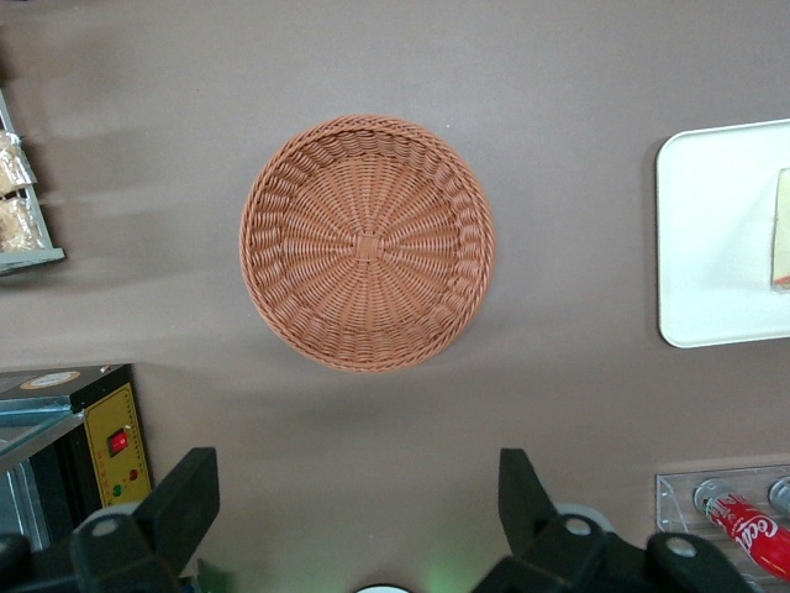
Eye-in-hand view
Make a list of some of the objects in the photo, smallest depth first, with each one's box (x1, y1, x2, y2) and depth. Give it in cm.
gray rack: [0, 90, 65, 275]; 54.2 cm
red soda bottle: [694, 478, 790, 582]; 54.5 cm
clear plastic food bag: [0, 198, 44, 252]; 56.4 cm
white tray: [657, 120, 790, 348]; 57.4 cm
round wicker basket: [241, 115, 495, 372]; 59.0 cm
clear plastic tray: [657, 465, 790, 593]; 65.4 cm

